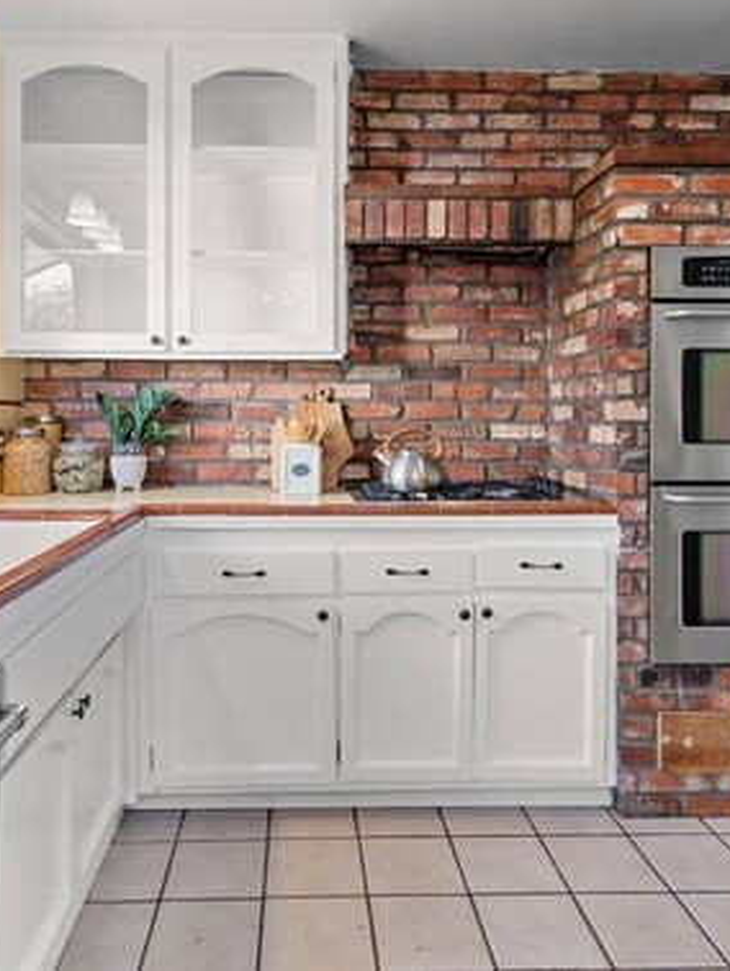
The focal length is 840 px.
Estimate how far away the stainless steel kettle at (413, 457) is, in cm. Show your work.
Endpoints: (374, 454), (443, 454)
True span ≈ 21.5 cm
Span in the image = 443 − 374 = 69 px
Distance from the camera = focal length × true span / span in the image = 840 × 21.5 / 69 = 261.7 cm
